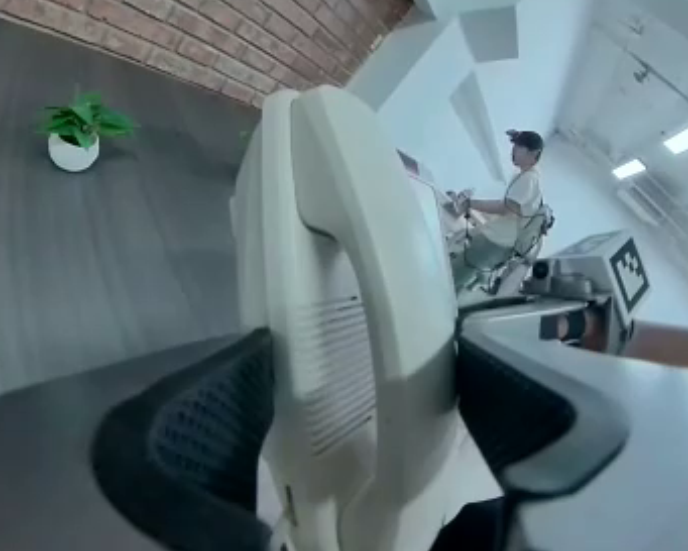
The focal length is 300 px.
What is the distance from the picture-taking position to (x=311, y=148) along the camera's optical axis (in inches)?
3.44

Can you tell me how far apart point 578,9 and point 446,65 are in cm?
179.9

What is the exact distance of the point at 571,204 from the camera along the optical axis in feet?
13.824

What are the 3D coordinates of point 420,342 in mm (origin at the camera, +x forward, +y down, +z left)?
(84, 19, -21)

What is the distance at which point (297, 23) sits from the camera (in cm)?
69.2

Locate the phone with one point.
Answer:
[339,350]

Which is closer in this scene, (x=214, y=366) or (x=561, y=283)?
(x=214, y=366)

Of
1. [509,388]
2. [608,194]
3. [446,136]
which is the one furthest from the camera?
[608,194]

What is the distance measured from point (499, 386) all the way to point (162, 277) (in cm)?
34.8

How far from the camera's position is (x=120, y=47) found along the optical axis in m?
0.484

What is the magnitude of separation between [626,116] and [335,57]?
403.1 centimetres

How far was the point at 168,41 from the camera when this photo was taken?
0.541 metres

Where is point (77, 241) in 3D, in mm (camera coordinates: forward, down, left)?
(267, -17, 278)

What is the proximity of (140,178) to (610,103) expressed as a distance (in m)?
4.616

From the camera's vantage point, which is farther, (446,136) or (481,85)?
(446,136)

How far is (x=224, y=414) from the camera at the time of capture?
0.077m

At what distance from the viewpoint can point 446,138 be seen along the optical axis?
6.852 feet

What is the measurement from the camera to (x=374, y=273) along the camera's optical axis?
0.271 feet
